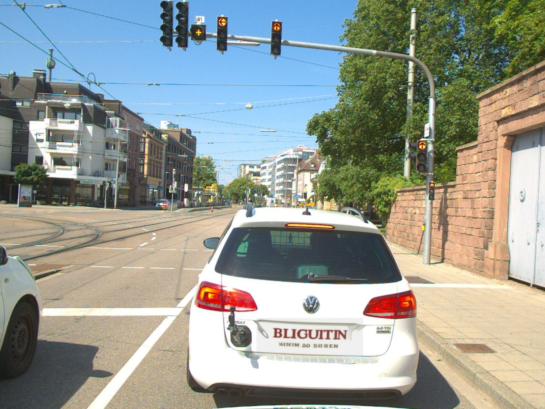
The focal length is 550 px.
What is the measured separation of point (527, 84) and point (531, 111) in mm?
517

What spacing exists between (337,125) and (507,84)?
15.3 metres

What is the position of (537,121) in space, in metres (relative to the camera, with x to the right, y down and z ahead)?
(4.87, -1.45, 9.97)

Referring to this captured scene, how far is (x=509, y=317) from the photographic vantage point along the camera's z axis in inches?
279

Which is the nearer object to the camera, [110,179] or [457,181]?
[457,181]

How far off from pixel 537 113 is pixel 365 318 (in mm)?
8061

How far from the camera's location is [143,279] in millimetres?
10460

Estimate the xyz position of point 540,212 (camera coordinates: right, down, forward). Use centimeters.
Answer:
(504, 15, 1022)

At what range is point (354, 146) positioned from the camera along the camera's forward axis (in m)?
29.3

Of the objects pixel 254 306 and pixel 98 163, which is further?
pixel 98 163

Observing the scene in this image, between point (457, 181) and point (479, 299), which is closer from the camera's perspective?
point (479, 299)

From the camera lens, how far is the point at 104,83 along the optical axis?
2011 cm

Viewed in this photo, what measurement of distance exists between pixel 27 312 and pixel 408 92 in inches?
859

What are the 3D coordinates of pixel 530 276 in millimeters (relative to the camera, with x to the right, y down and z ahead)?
(4975, 1322, 10478)

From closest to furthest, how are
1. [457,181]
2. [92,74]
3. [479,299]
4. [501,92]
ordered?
1. [479,299]
2. [501,92]
3. [457,181]
4. [92,74]

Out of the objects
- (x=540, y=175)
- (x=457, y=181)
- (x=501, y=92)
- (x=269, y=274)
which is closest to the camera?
(x=269, y=274)

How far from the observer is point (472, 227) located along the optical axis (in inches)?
513

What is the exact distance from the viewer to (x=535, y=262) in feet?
33.6

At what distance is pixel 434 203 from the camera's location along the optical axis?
16288 millimetres

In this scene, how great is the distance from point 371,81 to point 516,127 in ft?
42.6

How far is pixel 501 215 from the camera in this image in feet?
37.6

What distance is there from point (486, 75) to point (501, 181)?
44.3ft

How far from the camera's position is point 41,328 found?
503cm
